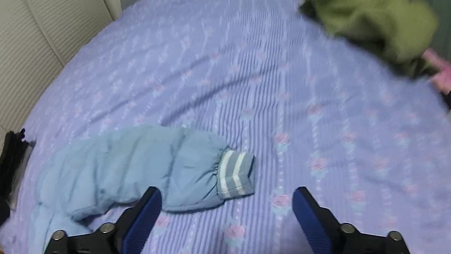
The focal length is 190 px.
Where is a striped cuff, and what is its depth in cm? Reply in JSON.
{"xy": [234, 174], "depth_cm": 22.7}
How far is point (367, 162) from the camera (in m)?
0.215
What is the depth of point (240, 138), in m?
0.280
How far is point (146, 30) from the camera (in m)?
0.642
